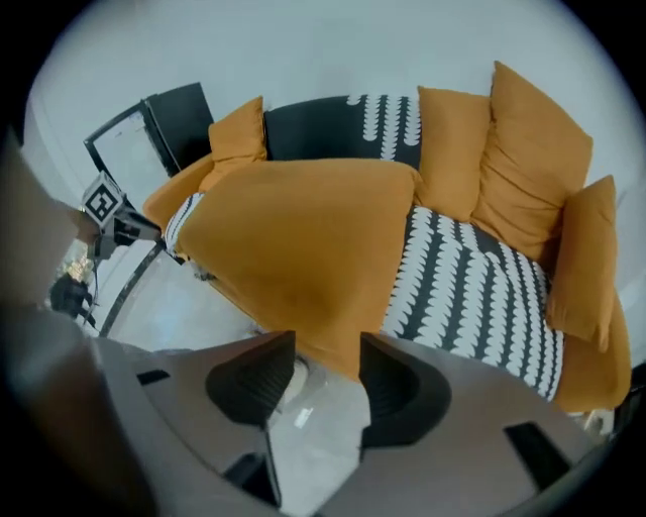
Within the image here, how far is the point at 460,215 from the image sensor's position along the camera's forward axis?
1.001 feet

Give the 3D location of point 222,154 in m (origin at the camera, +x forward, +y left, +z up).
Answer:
(0.573, 0.497, 0.511)

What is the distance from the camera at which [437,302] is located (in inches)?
8.30

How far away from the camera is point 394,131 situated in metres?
0.36

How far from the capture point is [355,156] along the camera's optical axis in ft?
1.52

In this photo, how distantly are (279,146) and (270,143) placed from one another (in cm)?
5.7

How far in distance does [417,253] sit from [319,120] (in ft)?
1.84

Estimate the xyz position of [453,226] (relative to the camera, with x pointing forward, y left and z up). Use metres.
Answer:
(0.302, -0.313, 0.081)

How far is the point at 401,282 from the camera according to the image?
235mm

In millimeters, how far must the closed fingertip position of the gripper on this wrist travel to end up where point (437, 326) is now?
207

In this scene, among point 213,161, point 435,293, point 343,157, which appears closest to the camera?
point 435,293

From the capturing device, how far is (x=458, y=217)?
1.013 ft

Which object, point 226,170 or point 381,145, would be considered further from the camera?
point 226,170

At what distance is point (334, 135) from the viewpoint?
17.78 inches

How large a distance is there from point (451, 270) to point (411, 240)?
3.68 inches

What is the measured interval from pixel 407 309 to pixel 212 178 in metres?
0.89

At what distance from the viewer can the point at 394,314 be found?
0.696 feet

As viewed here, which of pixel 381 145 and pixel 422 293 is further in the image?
pixel 381 145

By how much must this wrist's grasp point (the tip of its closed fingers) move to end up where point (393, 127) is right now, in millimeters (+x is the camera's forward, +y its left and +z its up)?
(250, -216, 457)

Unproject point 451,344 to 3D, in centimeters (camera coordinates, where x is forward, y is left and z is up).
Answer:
(17.5, -19.4, -13.0)

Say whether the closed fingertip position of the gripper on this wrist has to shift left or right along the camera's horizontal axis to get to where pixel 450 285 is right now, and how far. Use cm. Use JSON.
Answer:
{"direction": "right", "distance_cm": 22.6}

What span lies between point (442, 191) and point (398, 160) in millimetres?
192

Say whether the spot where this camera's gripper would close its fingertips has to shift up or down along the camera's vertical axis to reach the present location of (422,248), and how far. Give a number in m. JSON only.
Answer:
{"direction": "up", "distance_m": 0.074}

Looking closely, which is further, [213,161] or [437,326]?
[213,161]

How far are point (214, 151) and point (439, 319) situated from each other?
1052 millimetres

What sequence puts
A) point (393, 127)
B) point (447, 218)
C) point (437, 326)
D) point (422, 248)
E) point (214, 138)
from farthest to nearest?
point (214, 138) > point (393, 127) > point (447, 218) > point (422, 248) > point (437, 326)

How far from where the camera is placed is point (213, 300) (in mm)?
471
